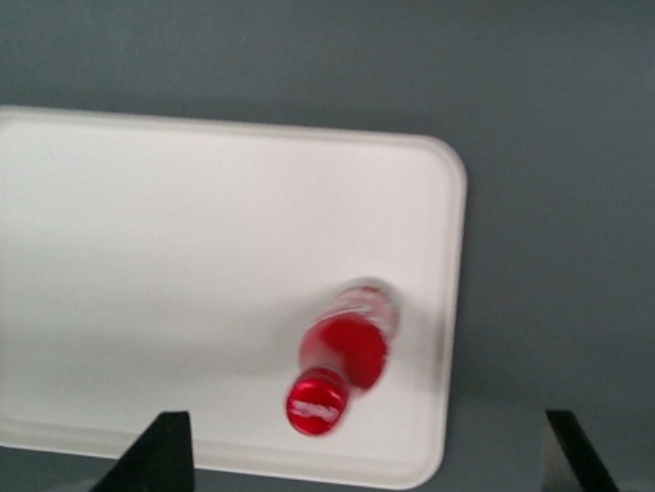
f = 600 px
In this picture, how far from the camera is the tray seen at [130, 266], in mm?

Somewhere near 457 mm.

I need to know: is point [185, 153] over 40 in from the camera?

nope

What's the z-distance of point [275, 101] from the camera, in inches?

Point [275, 101] sits about 16.6 in away.

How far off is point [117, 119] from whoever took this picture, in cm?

Roughly 44.2 cm from the viewpoint.

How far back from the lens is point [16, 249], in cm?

I'd say 46.9 cm.

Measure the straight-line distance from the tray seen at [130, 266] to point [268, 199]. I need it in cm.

Around 11.5 cm, point to point.

